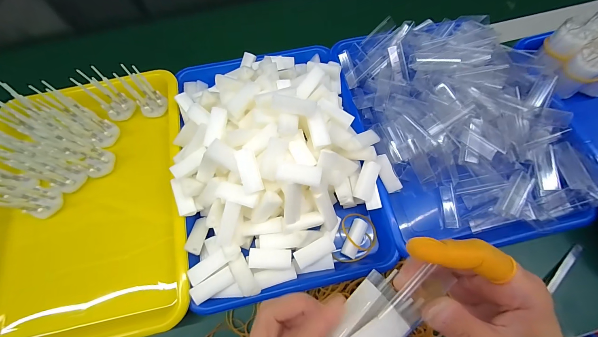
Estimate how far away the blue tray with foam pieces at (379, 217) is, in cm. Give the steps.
Endpoints: (236, 58), (277, 297)
Physical size ≈ 28.8 cm
Size in pixels = sqrt((277 - 236)^2 + (297 - 58)^2) = 242 px
Focal length ≈ 260 px
Depth = focal length * physical size / size in pixels = 260 * 28.8 / 242 = 30.9 cm
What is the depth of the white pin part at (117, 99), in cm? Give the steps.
Endpoints: (75, 70), (132, 115)
Physical size ≈ 9.9 cm
Size in pixels = sqrt((132 - 75)^2 + (115 - 70)^2) = 73 px
Depth = focal length * physical size / size in pixels = 260 * 9.9 / 73 = 35.3 cm
